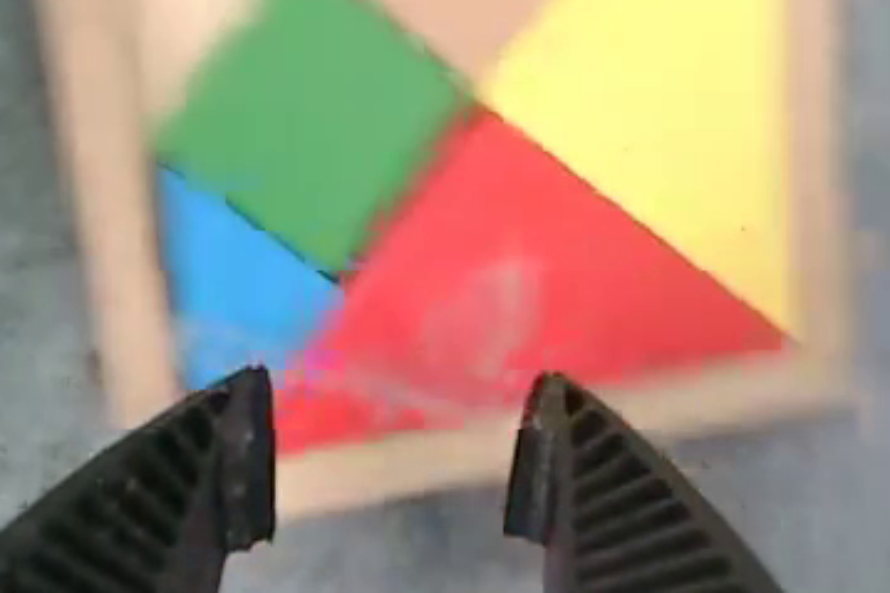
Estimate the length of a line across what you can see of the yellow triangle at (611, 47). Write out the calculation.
Physical span ~ 4.9 cm
Edge pixels: (505, 51), (785, 41)
Span in pixels = sqrt((785 - 505)**2 + (51 - 41)**2) = 280 px
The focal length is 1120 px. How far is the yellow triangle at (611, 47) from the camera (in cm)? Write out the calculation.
Distance from the camera = focal length * physical span / span in pixels = 1120 * 4.9 / 280 = 19.6 cm
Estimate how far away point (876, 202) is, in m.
0.202
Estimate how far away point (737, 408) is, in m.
0.198
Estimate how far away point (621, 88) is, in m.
0.185
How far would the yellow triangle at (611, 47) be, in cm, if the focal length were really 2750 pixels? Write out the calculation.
Distance from the camera = focal length * physical span / span in pixels = 2750 * 4.9 / 280 = 48.1 cm
